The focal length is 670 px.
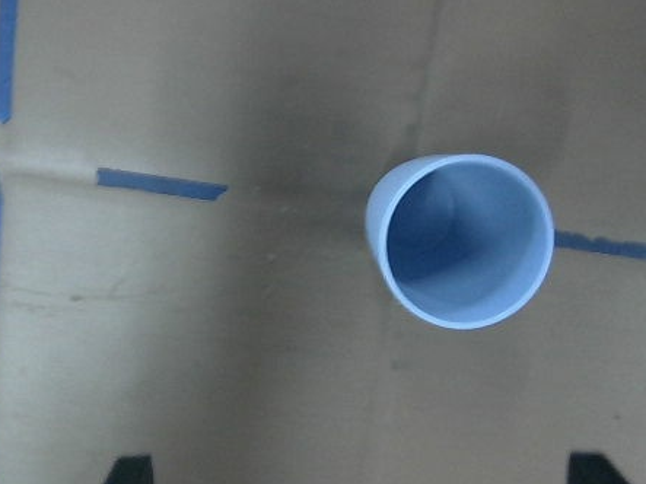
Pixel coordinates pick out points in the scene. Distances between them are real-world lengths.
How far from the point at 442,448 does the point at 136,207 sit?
241 mm

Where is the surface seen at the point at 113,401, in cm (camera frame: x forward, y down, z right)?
(40.9, 9.6, -12.7)

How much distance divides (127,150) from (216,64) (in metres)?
0.07

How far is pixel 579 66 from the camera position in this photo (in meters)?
0.39

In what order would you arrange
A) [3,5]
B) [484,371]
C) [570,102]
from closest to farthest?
1. [3,5]
2. [570,102]
3. [484,371]

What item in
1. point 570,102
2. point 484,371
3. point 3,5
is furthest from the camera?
point 484,371

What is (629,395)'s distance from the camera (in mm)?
436

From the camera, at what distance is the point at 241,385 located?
16.29 inches

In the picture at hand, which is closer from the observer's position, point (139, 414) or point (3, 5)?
point (3, 5)

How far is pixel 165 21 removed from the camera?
14.58 inches

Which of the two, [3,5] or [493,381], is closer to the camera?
[3,5]

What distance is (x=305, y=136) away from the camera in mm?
389

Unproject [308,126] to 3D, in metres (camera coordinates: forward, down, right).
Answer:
(0.388, -0.067, -0.008)

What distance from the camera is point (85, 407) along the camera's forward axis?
408 millimetres

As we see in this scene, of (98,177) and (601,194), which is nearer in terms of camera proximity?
(98,177)

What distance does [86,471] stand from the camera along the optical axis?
1.365 feet

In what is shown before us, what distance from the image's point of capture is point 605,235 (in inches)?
16.35

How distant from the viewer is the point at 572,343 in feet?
1.40

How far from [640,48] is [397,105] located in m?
0.15

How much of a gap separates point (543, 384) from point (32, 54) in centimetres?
36.2

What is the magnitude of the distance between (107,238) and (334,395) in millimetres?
167

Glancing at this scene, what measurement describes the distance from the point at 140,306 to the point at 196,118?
116 mm

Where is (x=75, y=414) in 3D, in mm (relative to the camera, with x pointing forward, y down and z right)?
(409, 104, -149)
